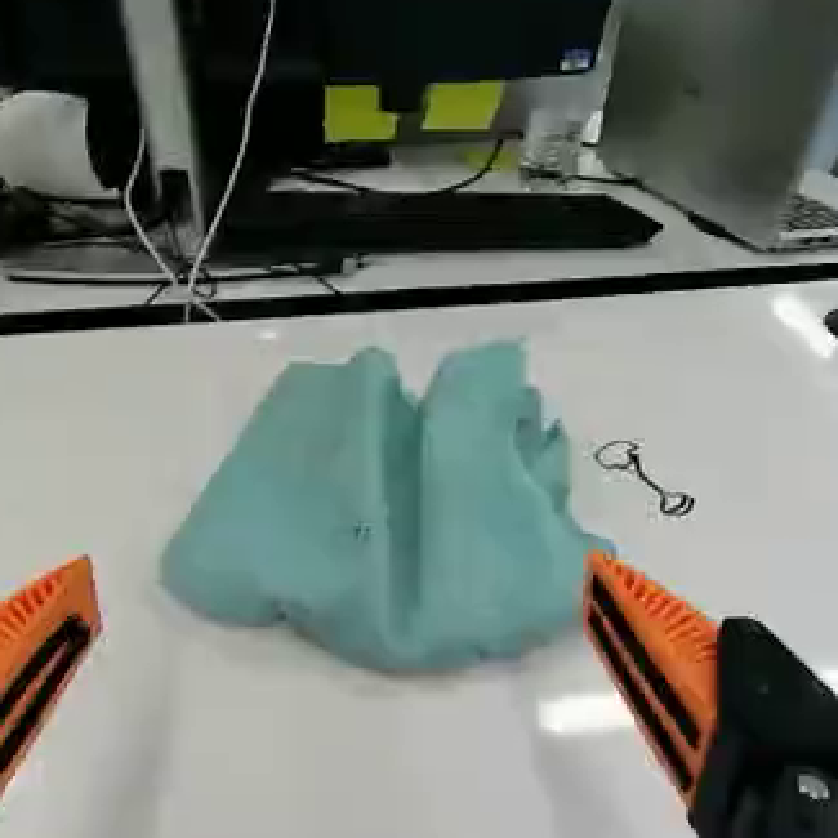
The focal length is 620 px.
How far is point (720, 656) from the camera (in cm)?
12.6
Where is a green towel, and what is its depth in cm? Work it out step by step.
Pixel: (375, 519)
Edges: (187, 518), (565, 503)
Size in pixels = sqrt((565 - 187)^2 + (518 - 503)^2) = 378 px
True size: about 19.8 cm
Distance from the camera = focal length * true size / size in pixels = 620 * 19.8 / 378 = 32.5 cm
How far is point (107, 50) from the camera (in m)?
0.472
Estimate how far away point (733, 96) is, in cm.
59.0
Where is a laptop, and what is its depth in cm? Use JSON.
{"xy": [730, 55], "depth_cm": 58.4}
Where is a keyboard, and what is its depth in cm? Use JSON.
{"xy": [272, 223], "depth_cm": 58.6}
